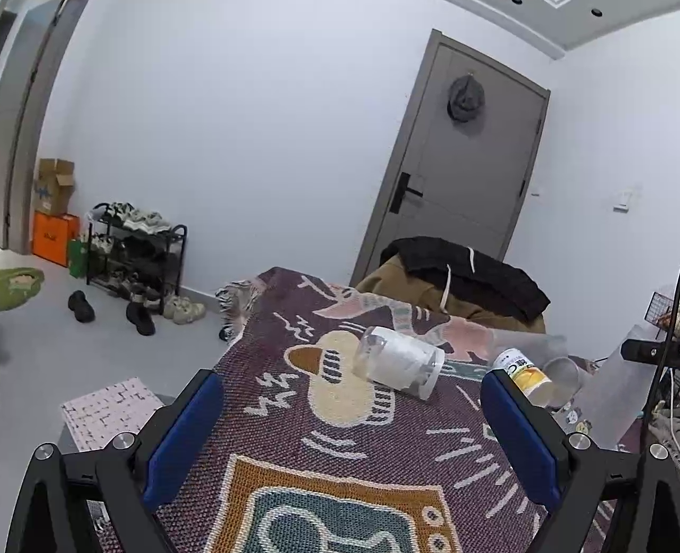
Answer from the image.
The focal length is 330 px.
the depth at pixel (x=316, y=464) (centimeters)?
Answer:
~24.1 cm
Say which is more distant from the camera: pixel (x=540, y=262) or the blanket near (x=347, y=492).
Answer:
Pixel (x=540, y=262)
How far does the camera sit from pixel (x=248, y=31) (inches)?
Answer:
~57.7 in
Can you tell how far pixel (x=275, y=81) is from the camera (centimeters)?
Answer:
~158.0 cm
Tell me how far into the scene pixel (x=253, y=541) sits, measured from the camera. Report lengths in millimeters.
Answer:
~153 mm
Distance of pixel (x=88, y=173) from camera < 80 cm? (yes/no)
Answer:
No
